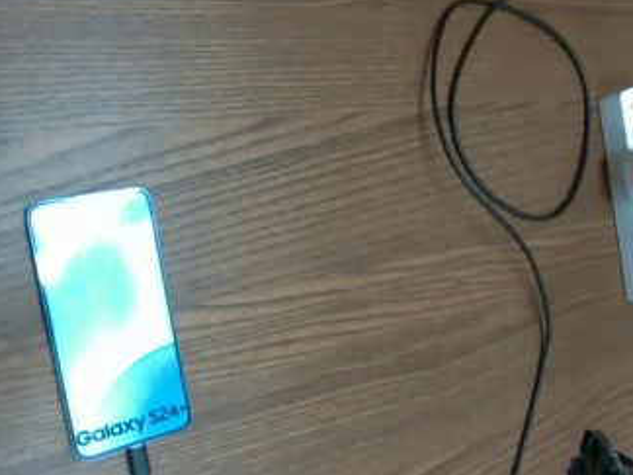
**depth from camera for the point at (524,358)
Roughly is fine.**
58 cm

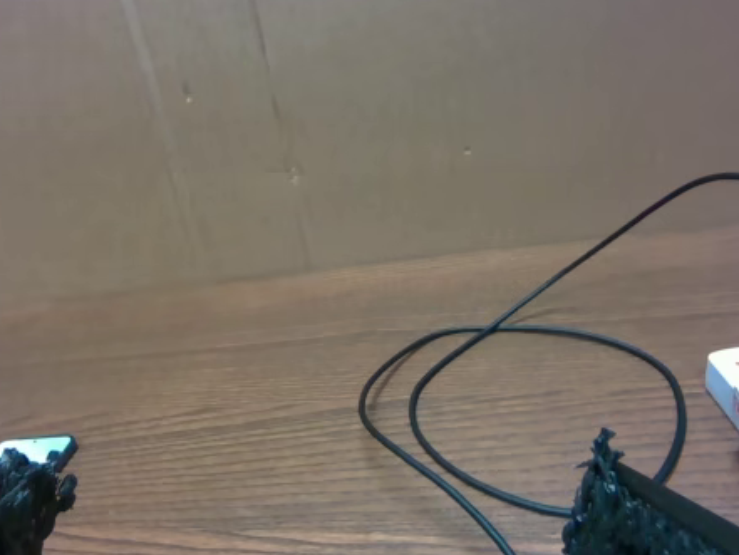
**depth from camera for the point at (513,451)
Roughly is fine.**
35 cm

